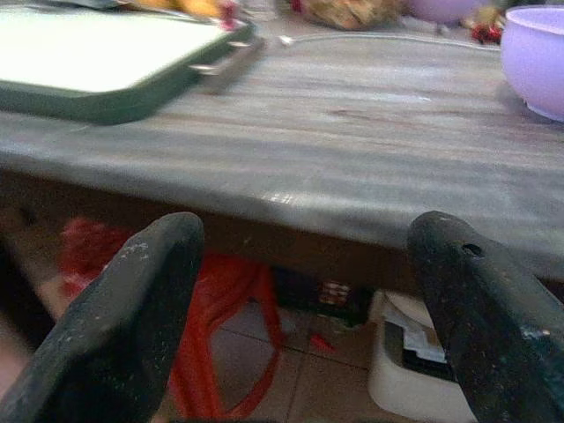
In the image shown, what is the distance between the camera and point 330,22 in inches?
20.34

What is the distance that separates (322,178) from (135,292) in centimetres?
13.4

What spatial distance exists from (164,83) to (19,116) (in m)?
0.10

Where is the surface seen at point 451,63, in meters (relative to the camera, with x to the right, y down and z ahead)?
(0.169, -0.149, 0.359)

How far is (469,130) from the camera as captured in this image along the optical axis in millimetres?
232

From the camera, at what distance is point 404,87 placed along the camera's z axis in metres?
0.29

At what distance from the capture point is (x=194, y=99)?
26.5cm

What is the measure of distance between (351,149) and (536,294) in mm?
157

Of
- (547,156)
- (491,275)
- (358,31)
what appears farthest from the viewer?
(358,31)

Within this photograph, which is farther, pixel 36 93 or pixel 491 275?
pixel 36 93

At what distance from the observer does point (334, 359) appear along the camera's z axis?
0.85 metres

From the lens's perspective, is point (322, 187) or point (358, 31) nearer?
point (322, 187)

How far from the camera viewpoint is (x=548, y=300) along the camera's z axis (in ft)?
0.20

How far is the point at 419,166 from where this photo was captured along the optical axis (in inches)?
7.63

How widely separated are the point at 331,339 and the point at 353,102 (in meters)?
0.73

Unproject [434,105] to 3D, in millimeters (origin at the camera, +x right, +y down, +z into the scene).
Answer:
(112, -79, 265)

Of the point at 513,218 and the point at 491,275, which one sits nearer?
the point at 491,275

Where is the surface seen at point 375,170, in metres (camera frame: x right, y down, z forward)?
(0.049, -0.022, 0.190)

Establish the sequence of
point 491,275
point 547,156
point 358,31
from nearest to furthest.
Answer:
point 491,275 < point 547,156 < point 358,31

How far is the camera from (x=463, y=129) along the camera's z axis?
0.765 ft

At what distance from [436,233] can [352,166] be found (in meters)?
0.11

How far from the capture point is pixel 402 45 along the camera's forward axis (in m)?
0.42

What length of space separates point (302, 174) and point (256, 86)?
13.5 centimetres
